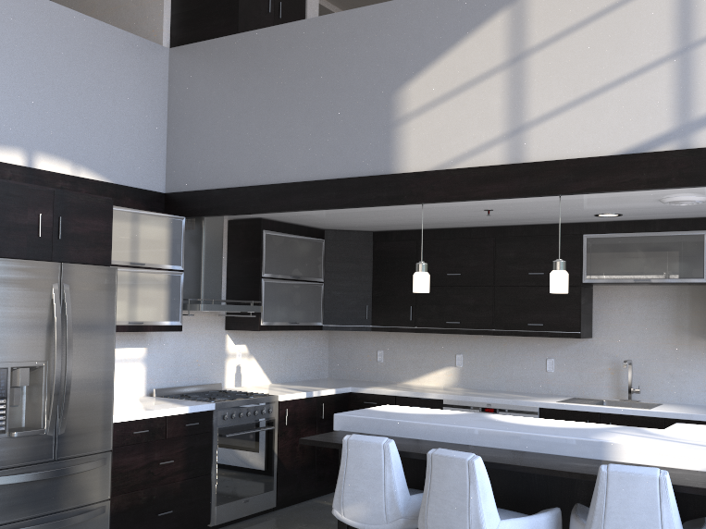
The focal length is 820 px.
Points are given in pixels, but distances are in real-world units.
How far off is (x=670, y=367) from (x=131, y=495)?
13.6 ft

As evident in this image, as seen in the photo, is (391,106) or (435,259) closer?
(391,106)

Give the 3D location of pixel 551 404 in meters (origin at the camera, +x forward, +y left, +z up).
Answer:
(6.20, -1.49, -1.06)

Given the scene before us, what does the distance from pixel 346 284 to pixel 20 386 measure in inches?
141

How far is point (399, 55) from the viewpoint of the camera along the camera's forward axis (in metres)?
5.17

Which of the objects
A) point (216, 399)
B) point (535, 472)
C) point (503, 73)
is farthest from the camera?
point (216, 399)

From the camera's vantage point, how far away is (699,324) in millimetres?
6329

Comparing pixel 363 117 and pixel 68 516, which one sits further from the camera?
pixel 363 117

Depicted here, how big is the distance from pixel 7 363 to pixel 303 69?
270 centimetres

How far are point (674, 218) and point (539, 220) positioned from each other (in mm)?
970

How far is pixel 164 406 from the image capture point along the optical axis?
17.5 feet

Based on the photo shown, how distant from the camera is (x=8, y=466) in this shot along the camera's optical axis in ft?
13.7

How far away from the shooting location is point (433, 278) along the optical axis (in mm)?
7149

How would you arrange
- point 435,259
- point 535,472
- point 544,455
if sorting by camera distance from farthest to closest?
point 435,259, point 544,455, point 535,472

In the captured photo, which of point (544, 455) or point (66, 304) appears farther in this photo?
point (66, 304)

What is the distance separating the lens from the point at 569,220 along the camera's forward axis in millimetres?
6428

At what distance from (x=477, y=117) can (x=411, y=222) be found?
1.98 meters

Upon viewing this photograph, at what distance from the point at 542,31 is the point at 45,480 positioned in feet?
12.1

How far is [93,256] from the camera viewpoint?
4.77 meters

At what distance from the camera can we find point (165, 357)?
6.13 m

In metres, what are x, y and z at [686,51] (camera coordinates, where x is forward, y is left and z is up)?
(4.29, -1.70, 1.09)

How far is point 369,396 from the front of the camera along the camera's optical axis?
702 centimetres

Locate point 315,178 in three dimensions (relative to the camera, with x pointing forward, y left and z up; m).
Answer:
(5.43, 0.25, 0.56)
